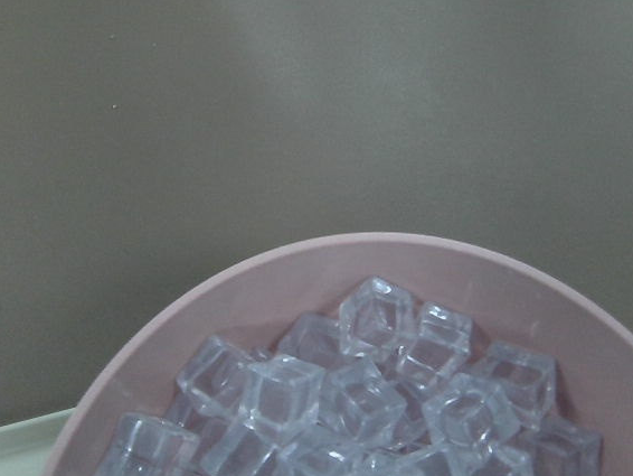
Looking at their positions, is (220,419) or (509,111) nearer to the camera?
(220,419)

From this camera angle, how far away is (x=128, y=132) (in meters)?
0.312

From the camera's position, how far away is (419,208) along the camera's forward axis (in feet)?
0.964

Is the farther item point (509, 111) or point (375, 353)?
point (509, 111)

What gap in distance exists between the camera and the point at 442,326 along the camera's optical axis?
0.193 metres

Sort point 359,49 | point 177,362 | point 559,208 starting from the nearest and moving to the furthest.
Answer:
point 177,362 → point 559,208 → point 359,49

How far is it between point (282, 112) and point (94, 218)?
0.412ft

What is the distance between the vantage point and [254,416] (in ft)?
0.582

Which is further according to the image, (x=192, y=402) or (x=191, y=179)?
(x=191, y=179)

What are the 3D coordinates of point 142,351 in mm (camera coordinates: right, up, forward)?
(-53, -35, 158)

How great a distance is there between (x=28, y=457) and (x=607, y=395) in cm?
23.9

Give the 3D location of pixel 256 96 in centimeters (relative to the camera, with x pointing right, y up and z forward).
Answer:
(-3.7, 8.7, 32.5)

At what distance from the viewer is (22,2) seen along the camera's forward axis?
35.6 centimetres

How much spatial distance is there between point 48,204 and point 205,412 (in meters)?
0.177

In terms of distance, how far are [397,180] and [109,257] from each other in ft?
0.541

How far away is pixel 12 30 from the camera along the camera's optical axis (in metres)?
0.345

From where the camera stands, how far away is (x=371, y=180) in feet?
0.988

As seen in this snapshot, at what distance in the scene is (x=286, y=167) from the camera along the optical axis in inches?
11.96

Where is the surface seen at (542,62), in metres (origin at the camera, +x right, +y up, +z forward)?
(0.149, 0.115, 0.343)

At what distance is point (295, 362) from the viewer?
0.613 ft

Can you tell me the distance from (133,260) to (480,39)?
0.263 metres

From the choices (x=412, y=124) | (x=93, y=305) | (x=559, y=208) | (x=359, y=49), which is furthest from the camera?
(x=359, y=49)

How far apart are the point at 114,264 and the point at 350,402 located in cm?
15.6
